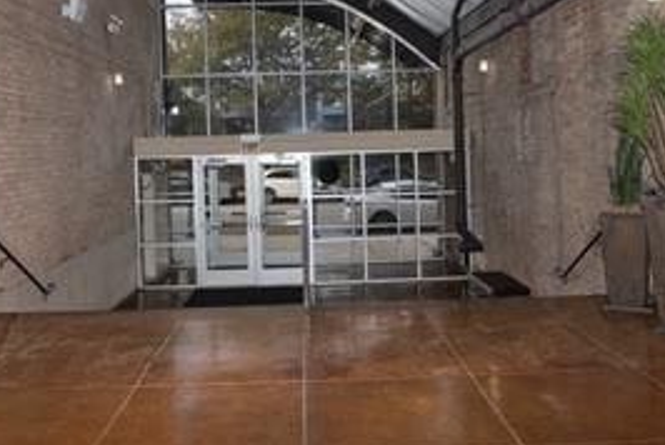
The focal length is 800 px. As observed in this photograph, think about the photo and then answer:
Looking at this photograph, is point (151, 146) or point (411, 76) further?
point (411, 76)

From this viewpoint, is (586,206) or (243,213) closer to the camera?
(586,206)

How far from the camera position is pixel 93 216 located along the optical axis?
10017 millimetres

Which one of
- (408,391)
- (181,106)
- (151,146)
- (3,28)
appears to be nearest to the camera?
(408,391)

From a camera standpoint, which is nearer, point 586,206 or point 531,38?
point 586,206

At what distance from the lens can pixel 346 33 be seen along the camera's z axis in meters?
15.2

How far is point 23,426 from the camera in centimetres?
374

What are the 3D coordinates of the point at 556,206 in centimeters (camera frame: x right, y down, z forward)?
(249, -20, 896)

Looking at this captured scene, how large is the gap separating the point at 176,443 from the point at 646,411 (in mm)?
2092

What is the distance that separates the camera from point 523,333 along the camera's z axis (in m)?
5.18

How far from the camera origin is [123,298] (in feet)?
37.6

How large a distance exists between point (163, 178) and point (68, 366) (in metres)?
8.62

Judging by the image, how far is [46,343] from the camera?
5.25 meters

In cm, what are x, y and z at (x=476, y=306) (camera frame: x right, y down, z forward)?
(105, 60, 596)

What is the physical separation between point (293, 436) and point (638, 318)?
2943mm

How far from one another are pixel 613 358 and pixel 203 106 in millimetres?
11695

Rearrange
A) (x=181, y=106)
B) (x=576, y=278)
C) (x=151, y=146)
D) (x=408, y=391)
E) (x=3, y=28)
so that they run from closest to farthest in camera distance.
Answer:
(x=408, y=391)
(x=3, y=28)
(x=576, y=278)
(x=151, y=146)
(x=181, y=106)

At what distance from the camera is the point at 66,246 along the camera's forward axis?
889 cm

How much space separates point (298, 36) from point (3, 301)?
935 centimetres

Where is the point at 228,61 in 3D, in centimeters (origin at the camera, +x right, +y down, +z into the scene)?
(-197, -309, 1504)

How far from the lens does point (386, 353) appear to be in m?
4.84

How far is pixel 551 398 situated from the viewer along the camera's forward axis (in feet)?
12.9

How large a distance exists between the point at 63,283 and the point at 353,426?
5929mm
